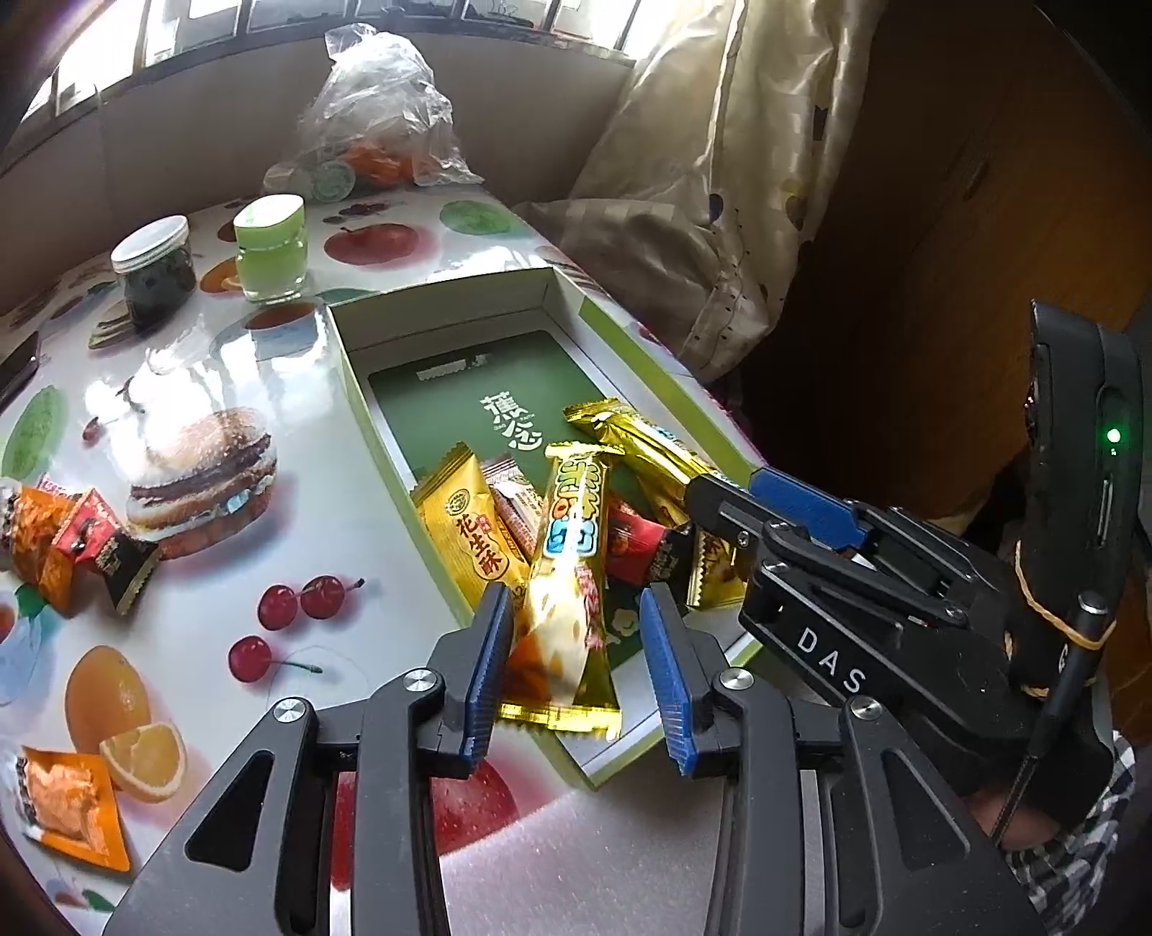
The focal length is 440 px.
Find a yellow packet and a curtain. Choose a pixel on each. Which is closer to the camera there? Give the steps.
Yellow packet: pixel (469, 533), depth ≈ 15.9 cm
Curtain: pixel (692, 180), depth ≈ 53.6 cm
Comparison: 15.9 < 53.6
Closer: yellow packet
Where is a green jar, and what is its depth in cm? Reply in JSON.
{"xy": [271, 248], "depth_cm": 20.9}
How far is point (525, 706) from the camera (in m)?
0.099
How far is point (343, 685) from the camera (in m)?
0.137
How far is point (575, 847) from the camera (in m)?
0.119
